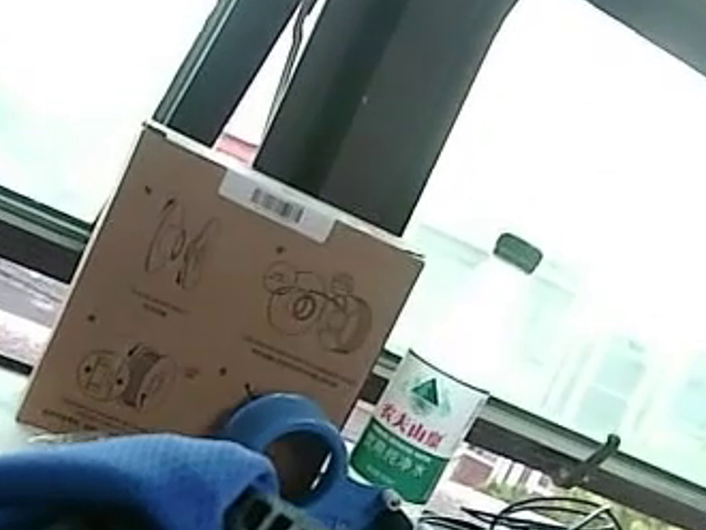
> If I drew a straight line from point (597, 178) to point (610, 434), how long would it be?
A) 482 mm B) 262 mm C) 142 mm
B
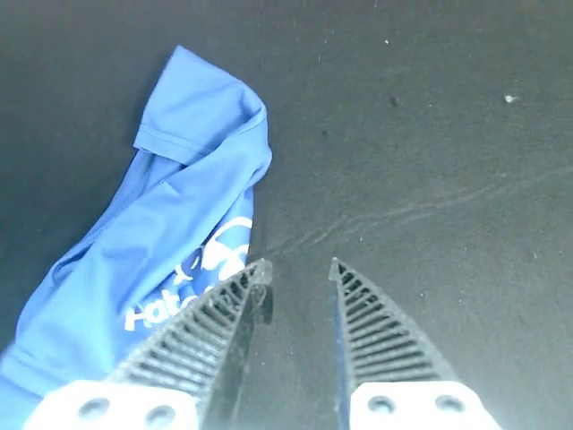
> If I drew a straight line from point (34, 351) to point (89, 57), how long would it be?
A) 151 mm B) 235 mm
B
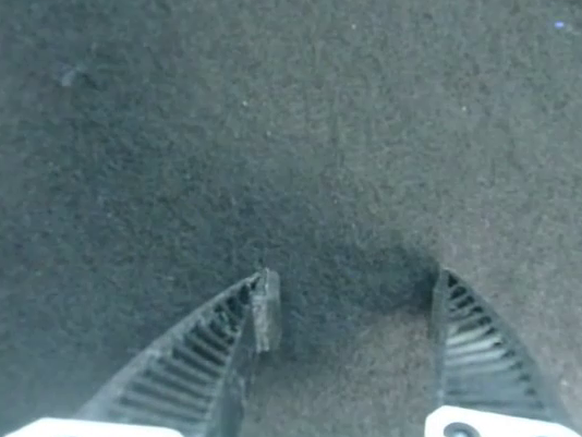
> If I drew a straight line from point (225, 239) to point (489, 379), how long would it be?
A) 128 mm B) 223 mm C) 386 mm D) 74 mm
D
